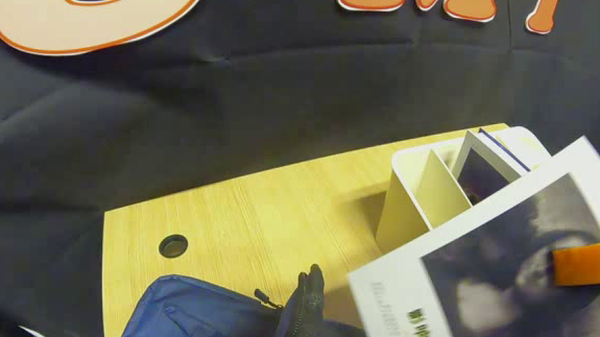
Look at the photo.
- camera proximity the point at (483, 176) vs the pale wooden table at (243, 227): point at (483, 176)
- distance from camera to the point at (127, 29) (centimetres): 34.6
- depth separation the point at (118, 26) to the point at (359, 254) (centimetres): 24.2
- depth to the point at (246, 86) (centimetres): 51.0
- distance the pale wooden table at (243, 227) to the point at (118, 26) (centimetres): 45.5
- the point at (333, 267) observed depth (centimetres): 55.4
